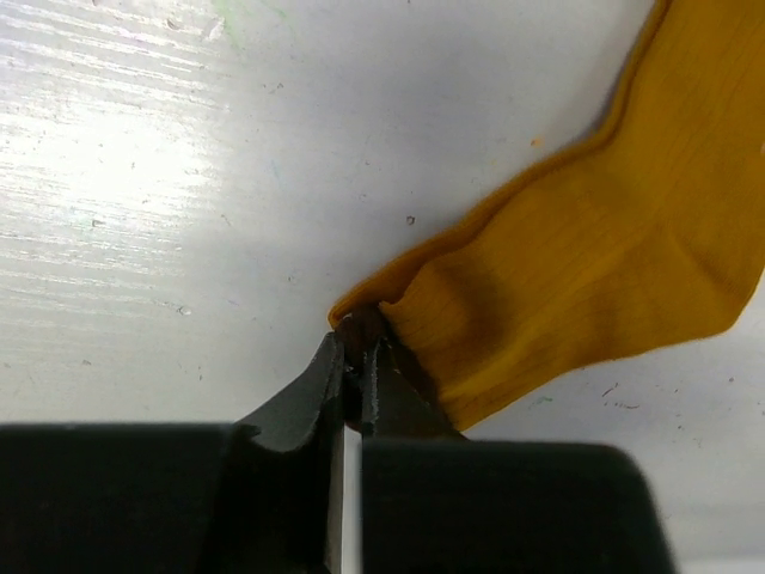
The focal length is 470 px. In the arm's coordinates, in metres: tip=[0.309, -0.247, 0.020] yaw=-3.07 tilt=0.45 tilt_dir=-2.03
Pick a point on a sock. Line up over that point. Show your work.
Sock: at (619, 248)
Where the gripper would land: (355, 327)
Offset right in the image ≈ 0.084 m
Offset up in the image ≈ 0.028 m
Image right, in the arm's axes = (cos(yaw), sin(yaw)) = (cos(-3.07), sin(-3.07)) = (-0.997, -0.072)
Image up, in the arm's axes = (-sin(yaw), cos(yaw)) = (0.072, -0.997)
Move = offset right × image right + offset up × image up = 0.084 × (-0.997, -0.072) + 0.028 × (0.072, -0.997) = (-0.082, -0.034) m
Target = tip + move = (0.309, -0.247) + (-0.082, -0.034) = (0.227, -0.281) m
Length of the move = √((-0.082)² + (-0.034)²) = 0.089 m
Lined up before moving (within 0.02 m)? 0.089 ≥ 0.02, so no
